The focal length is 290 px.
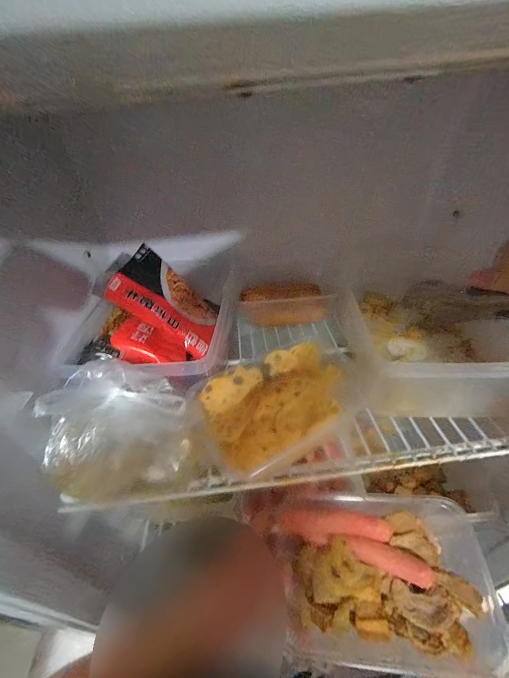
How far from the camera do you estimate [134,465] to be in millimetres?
255

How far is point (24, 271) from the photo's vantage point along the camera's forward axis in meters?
0.294

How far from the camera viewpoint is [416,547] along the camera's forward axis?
0.273 meters

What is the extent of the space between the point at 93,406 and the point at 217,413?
12.6 cm

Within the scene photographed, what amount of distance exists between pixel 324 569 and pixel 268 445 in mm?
124

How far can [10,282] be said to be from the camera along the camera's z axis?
0.913 feet

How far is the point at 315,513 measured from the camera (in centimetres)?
29.7

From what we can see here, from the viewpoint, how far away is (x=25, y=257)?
0.943 feet

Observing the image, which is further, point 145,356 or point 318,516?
point 145,356

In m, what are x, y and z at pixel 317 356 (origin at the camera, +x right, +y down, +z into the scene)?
(0.080, 0.021, 0.358)

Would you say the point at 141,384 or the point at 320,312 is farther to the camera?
the point at 320,312

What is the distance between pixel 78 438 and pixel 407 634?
324mm

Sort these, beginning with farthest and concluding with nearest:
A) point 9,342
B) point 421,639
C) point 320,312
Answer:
point 320,312, point 9,342, point 421,639

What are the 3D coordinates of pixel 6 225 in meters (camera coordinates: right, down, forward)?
(-0.205, -0.095, 0.238)

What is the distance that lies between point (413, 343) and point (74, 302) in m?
0.487

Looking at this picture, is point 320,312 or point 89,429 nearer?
point 89,429

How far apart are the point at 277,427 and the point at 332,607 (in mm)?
161

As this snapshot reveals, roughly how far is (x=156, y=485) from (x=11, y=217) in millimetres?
260

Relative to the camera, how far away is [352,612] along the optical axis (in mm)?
253

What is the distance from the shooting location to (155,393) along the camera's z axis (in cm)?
30.3

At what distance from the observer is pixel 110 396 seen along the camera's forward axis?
0.992ft

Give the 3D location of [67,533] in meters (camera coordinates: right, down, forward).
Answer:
(-0.206, 0.214, 0.322)

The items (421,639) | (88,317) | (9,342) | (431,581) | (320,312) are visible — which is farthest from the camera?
(320,312)
